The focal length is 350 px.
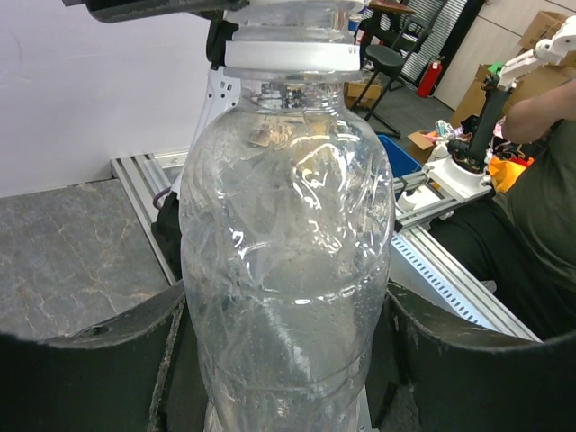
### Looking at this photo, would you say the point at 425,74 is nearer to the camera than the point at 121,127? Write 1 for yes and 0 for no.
0

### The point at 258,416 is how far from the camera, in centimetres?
8.0 cm

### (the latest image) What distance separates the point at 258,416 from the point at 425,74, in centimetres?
423.7 cm

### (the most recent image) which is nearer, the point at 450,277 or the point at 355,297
The point at 355,297

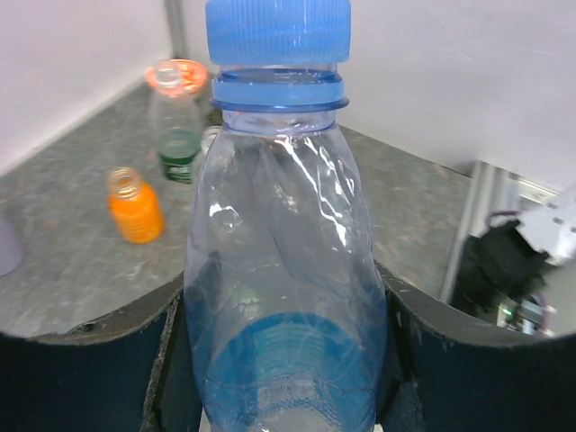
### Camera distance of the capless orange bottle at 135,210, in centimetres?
46.4 cm

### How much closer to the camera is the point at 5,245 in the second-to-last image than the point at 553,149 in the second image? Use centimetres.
8.6 cm

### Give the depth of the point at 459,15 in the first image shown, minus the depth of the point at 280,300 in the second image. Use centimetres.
332.0 cm

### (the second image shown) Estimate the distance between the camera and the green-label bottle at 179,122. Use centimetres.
45.2 cm

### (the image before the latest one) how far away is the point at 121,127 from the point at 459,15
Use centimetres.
378.7 cm

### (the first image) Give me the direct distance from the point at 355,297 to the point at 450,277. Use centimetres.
77.9 cm

